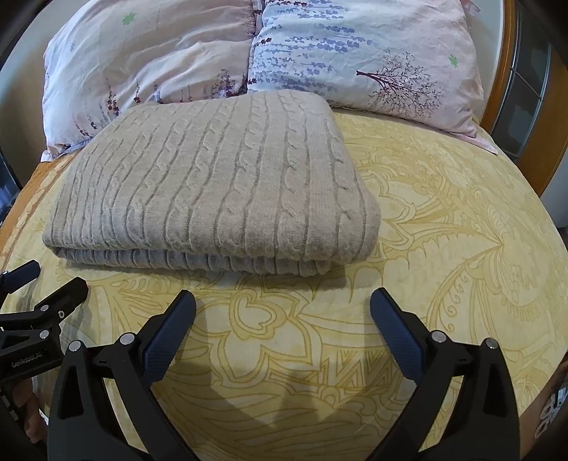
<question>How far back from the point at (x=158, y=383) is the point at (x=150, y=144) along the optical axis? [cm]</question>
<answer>4.8cm</answer>
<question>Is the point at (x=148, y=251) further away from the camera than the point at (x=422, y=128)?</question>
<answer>no</answer>
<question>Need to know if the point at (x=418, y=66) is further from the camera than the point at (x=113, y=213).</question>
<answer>yes</answer>
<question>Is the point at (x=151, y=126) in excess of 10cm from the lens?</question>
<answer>yes</answer>
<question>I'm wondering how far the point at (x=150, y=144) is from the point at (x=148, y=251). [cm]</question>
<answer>7.8cm</answer>
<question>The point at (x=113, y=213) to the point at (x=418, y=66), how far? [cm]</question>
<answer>36.8cm</answer>
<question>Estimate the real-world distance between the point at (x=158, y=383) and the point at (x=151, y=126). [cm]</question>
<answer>18.0cm</answer>
